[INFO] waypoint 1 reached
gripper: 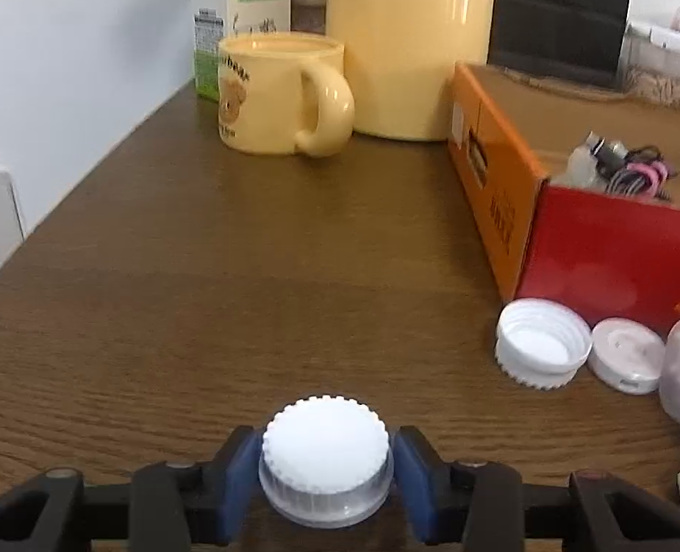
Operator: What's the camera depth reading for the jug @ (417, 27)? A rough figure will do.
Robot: 382 millimetres
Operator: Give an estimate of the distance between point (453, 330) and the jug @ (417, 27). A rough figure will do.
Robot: 256 millimetres
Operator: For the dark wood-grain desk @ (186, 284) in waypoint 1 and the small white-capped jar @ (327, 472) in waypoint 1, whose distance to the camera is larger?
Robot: the dark wood-grain desk
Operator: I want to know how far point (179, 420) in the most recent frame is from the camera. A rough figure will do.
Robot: 188 millimetres
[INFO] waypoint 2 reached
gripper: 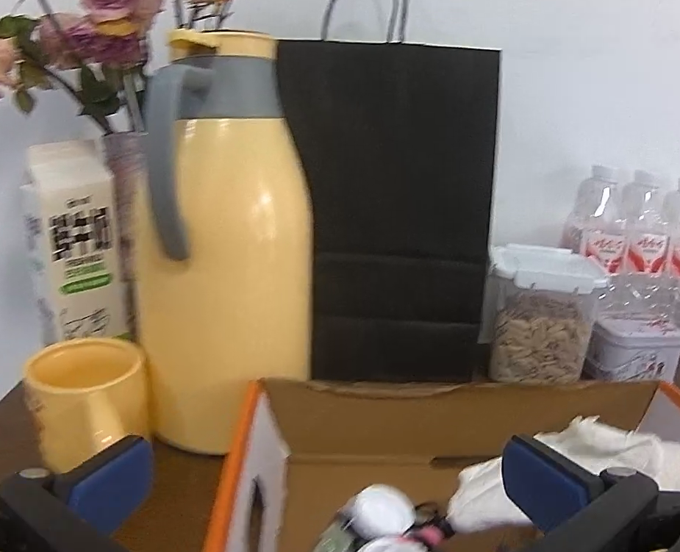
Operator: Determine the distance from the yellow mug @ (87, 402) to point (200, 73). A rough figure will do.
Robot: 231 millimetres
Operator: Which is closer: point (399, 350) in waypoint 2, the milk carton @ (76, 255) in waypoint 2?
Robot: the milk carton @ (76, 255) in waypoint 2
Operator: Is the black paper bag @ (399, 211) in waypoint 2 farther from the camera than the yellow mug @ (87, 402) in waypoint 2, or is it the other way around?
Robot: the black paper bag
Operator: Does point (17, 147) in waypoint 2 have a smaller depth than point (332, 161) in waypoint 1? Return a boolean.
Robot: false
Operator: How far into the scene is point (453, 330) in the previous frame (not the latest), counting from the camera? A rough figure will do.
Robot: 238 millimetres
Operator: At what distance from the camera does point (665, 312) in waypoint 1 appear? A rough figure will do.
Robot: 233 millimetres
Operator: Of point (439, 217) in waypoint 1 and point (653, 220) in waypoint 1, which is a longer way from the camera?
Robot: point (439, 217) in waypoint 1
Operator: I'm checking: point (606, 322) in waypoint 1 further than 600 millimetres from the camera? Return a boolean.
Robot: false
